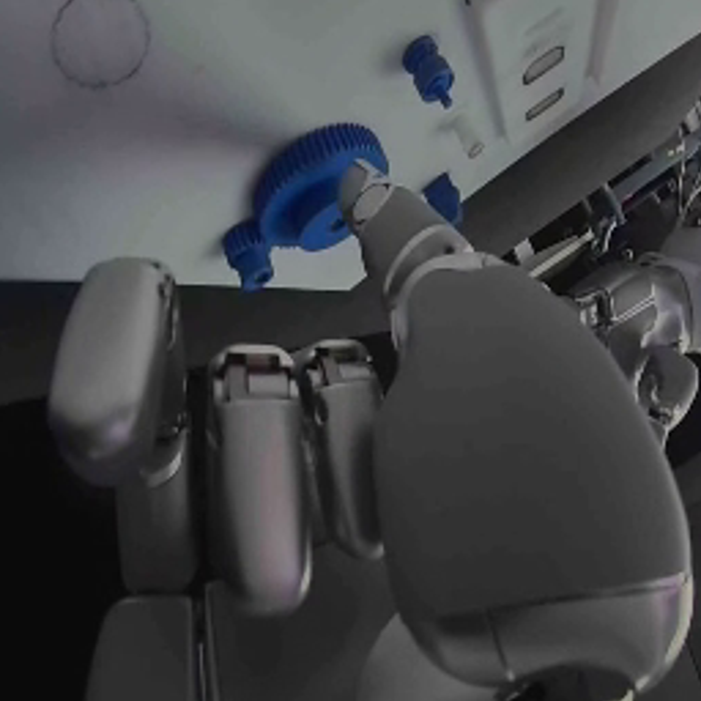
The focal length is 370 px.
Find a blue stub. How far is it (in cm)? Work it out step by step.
Pixel: (431, 75)
Opposite edges: (413, 43), (448, 105)
Size in the image = √((448 - 413)² + (105 - 43)²) = 71 px
Physical size ≈ 2.2 cm
Depth = focal length × physical size / size in the image = 370 × 2.2 / 71 = 11.5 cm
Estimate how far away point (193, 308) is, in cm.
19.8
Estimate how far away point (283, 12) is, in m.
0.080
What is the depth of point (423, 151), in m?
0.185
